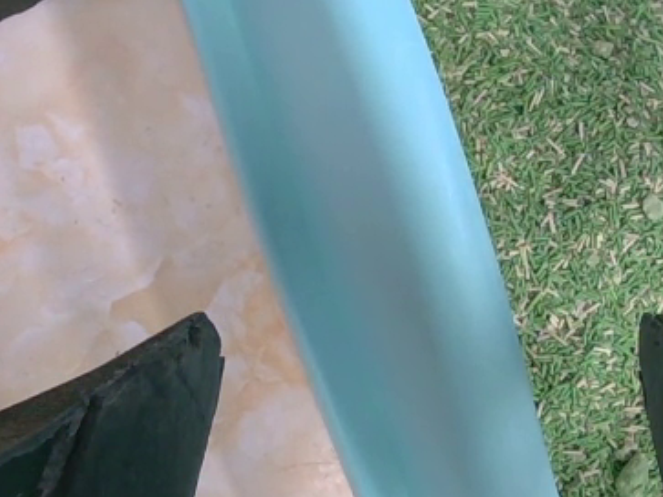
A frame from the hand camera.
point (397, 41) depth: 14.2 cm
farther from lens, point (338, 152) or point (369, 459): point (369, 459)
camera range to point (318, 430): 29.1 cm
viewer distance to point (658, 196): 27.5 cm
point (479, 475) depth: 15.6 cm
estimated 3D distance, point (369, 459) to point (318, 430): 9.4 cm
